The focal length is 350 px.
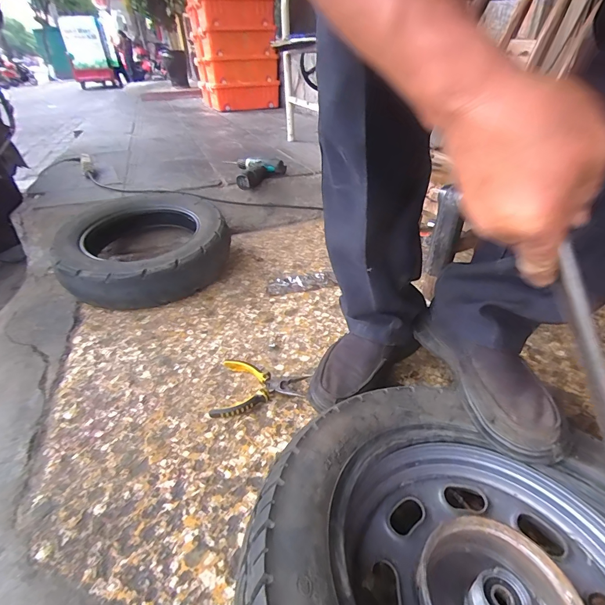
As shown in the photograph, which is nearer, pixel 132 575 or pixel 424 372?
pixel 132 575

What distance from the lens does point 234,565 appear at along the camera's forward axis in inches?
14.47

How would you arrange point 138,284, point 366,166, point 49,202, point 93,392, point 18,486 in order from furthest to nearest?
point 49,202
point 138,284
point 93,392
point 18,486
point 366,166

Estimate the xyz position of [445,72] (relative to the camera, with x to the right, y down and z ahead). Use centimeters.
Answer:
(8.1, -13.0, 19.8)

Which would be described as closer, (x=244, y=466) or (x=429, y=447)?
(x=429, y=447)

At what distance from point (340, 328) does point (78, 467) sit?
0.46 meters

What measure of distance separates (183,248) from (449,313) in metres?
0.55

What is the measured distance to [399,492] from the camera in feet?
1.19

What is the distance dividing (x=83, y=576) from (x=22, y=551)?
0.279 ft

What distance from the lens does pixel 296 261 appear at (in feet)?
2.92

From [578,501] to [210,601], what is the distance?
1.215 feet

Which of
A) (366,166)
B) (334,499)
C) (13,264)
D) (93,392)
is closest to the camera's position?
(334,499)

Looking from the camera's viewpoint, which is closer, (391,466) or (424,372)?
(391,466)

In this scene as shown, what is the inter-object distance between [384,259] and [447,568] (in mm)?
327

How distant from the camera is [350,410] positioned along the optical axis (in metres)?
0.39

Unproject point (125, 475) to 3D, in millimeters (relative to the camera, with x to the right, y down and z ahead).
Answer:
(-229, 223, 452)

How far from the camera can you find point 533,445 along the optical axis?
0.35 metres

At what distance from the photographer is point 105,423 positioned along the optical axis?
0.52 metres

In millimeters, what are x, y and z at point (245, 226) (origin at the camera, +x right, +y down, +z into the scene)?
(-172, -232, 1063)

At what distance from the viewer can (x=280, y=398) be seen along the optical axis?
0.54m

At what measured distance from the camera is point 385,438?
373 mm

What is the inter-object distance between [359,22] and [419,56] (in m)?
0.05

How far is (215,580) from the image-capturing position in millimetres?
357
